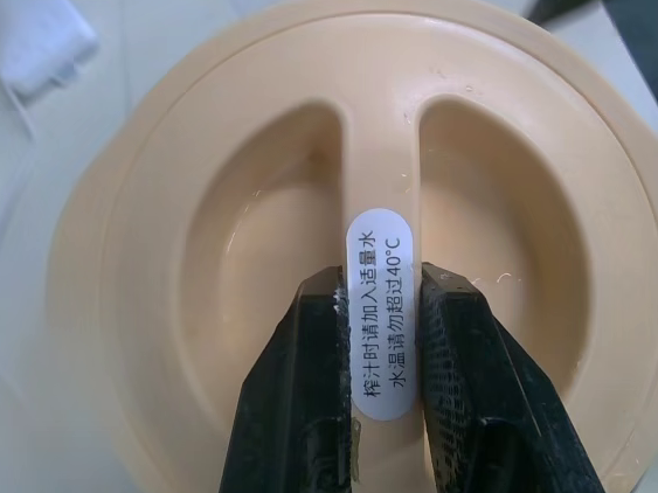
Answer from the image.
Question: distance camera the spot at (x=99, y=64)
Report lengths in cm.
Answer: 42.8 cm

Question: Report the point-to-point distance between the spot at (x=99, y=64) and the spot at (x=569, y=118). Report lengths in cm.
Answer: 44.5 cm

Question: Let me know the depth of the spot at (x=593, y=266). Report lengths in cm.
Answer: 9.7 cm

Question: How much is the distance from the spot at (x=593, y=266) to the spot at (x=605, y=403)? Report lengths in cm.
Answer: 2.8 cm

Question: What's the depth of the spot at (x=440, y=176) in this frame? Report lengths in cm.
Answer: 11.4 cm

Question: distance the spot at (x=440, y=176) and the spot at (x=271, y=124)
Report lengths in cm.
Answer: 4.3 cm

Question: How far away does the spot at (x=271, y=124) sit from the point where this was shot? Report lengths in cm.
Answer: 10.2 cm

